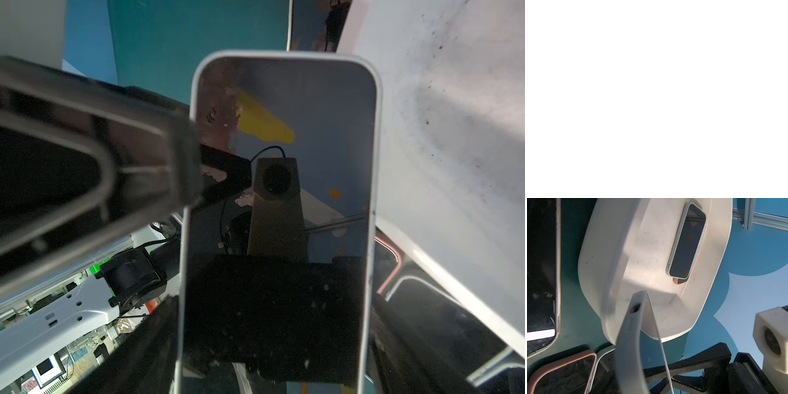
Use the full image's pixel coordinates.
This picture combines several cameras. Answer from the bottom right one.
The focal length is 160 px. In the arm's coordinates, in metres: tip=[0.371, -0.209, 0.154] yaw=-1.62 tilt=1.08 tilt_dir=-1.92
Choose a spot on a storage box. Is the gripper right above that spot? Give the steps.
Storage box: at (627, 222)
Going straight down, the gripper lands at: (606, 319)
Gap right in the image ~ 0.042 m
Gap up in the image ~ 0.054 m
Image right, in the arm's axes = (cos(yaw), sin(yaw)) = (cos(-1.62), sin(-1.62)) = (-0.049, -0.999)
Image up, in the arm's axes = (-sin(yaw), cos(yaw)) = (0.999, -0.049)
Move = gap right * image right + gap up * image up = 0.042 * (-0.049, -0.999) + 0.054 * (0.999, -0.049) = (0.052, -0.045) m
Target = tip + move = (0.371, -0.209) + (0.052, -0.045) = (0.423, -0.254) m
Length of the move = sqrt(0.052**2 + (-0.045)**2) = 0.069 m
Lined up (within 0.02 m)? 0.069 >= 0.02, so no
